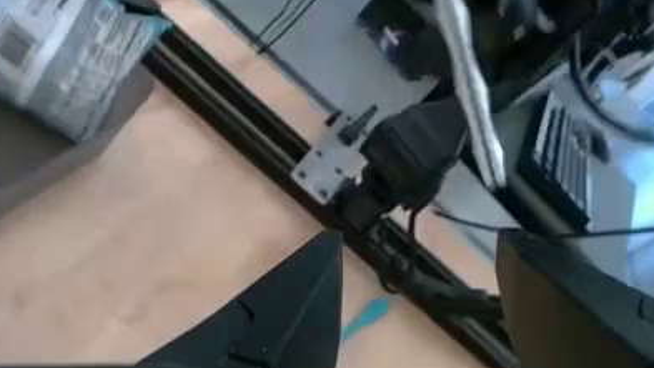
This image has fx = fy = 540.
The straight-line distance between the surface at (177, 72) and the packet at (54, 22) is 19 cm.
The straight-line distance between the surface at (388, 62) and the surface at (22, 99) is 293 cm.
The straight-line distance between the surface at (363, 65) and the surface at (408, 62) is 37 cm.
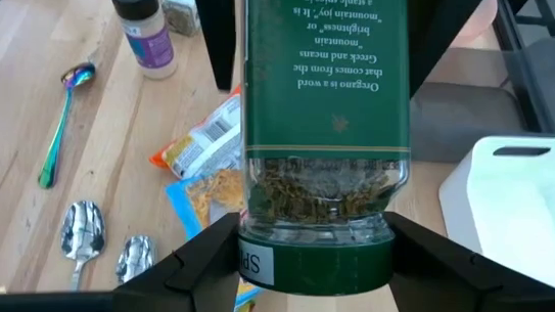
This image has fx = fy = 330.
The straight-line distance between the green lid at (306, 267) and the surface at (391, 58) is 5 cm.
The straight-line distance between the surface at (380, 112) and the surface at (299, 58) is 2 cm.
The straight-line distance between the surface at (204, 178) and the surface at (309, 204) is 23 cm.
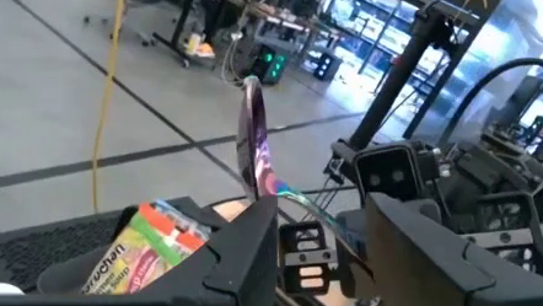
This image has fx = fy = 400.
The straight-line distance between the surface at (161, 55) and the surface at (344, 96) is 244 cm.
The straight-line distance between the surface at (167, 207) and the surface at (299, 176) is 268 cm.
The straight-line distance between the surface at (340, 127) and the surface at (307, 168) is 164 cm.
